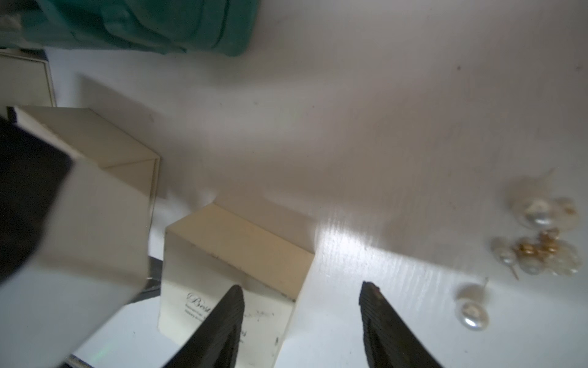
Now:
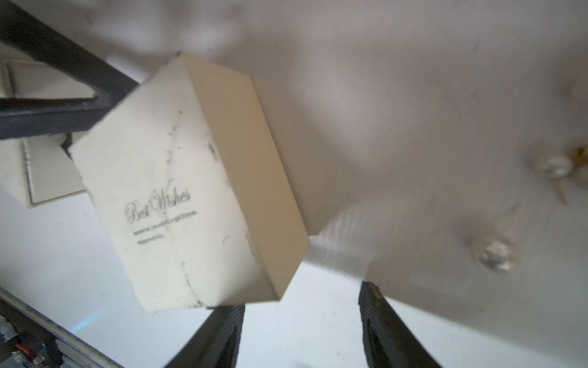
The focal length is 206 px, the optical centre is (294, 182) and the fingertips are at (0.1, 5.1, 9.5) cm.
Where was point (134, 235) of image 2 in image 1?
[186, 306]
